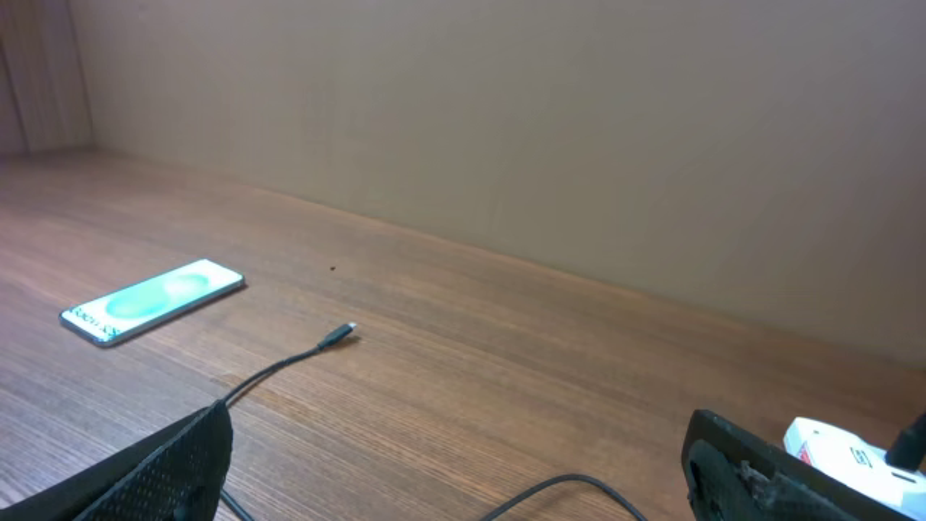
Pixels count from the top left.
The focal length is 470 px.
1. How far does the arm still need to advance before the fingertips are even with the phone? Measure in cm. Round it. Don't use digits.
twenty-eight centimetres
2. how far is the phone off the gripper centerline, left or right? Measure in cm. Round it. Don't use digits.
left thirty centimetres
